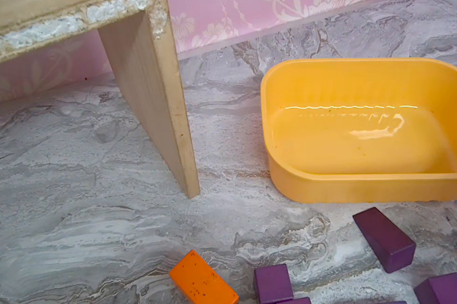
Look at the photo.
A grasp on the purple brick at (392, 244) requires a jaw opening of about 33 millimetres.
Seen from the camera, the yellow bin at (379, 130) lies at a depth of 404 millimetres.
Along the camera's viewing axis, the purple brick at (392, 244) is 303 millimetres out.
